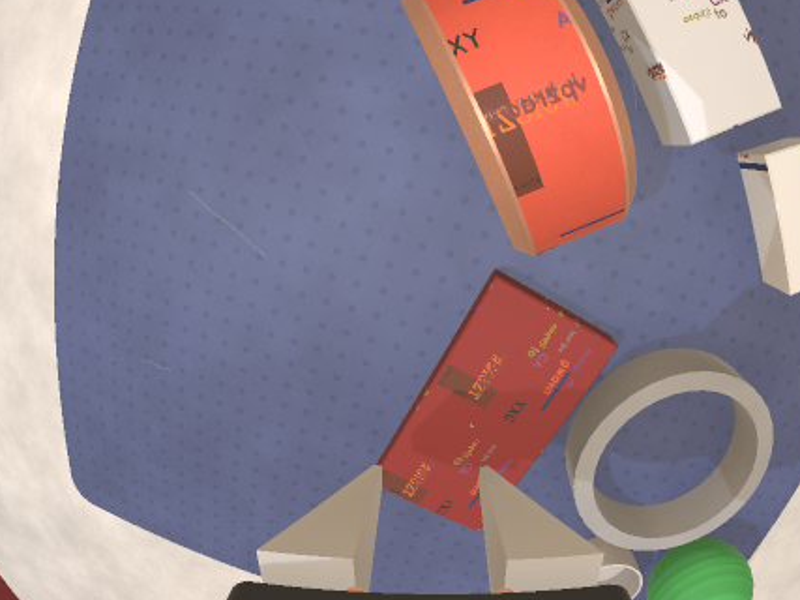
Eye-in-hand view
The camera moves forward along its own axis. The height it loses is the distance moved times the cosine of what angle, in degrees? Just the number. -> 18
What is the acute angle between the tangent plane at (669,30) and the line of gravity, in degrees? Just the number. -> 90
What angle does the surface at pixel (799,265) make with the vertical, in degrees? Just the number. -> 90
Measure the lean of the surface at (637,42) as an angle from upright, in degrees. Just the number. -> 1
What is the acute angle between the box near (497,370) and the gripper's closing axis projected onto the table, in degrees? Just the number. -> 62
